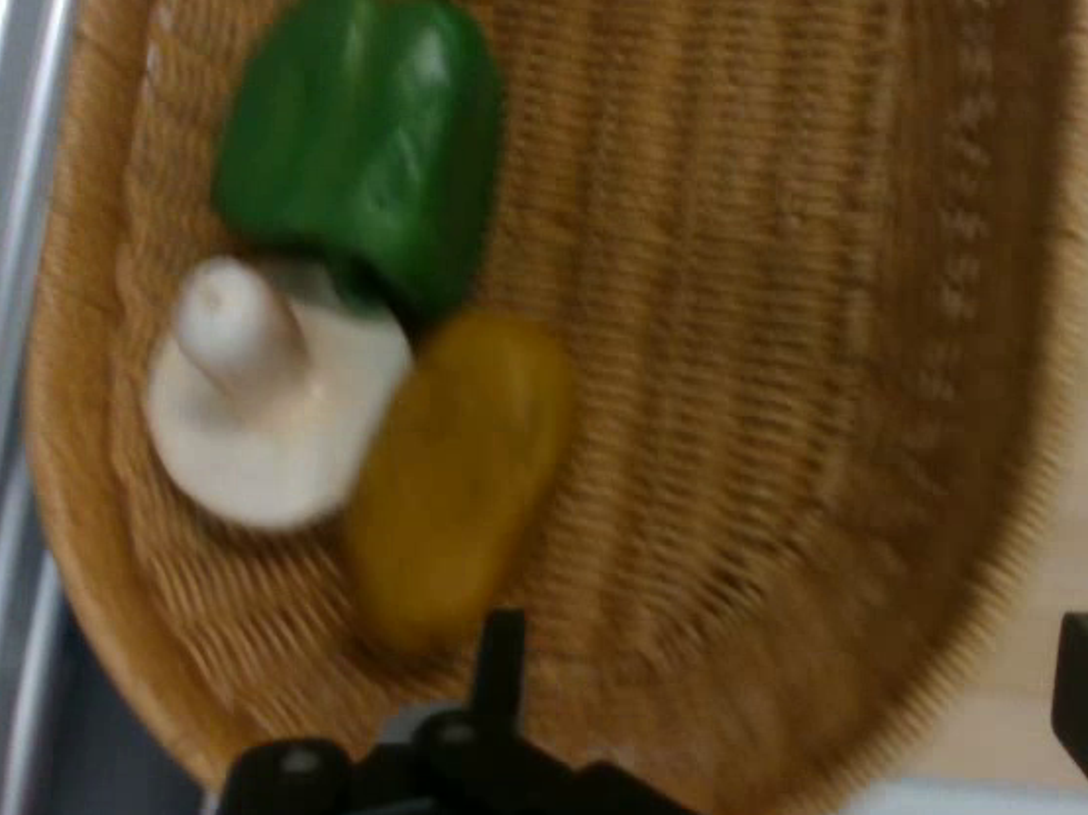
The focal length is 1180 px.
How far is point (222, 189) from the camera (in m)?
0.316
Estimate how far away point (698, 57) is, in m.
0.346
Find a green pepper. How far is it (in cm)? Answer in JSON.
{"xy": [366, 132], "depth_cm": 30.6}
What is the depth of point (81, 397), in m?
0.324
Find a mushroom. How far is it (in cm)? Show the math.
Pixel: (272, 399)
Endpoints: (207, 509), (324, 271)
Span in pixels = √((324 − 207)² + (509 − 271)²) = 265 px
Real span ≈ 7.2 cm
Depth = focal length × real span ÷ span in pixels = 1180 × 7.2 ÷ 265 = 32.1 cm
